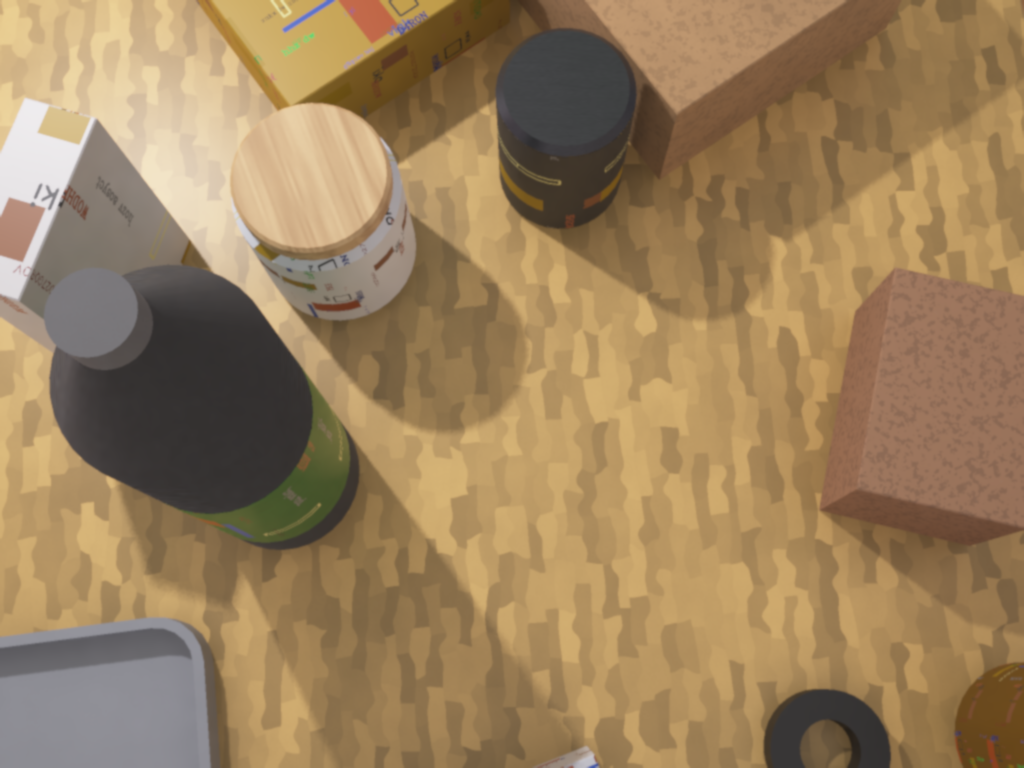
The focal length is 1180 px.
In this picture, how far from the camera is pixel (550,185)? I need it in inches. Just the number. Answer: 25.5
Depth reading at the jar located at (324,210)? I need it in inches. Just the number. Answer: 23.5
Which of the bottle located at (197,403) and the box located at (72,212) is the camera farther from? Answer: box
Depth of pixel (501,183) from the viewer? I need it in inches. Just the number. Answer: 28.0
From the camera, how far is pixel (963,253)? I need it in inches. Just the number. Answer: 27.9
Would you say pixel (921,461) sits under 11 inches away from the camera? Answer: no
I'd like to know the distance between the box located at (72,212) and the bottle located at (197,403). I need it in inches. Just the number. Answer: 7.4
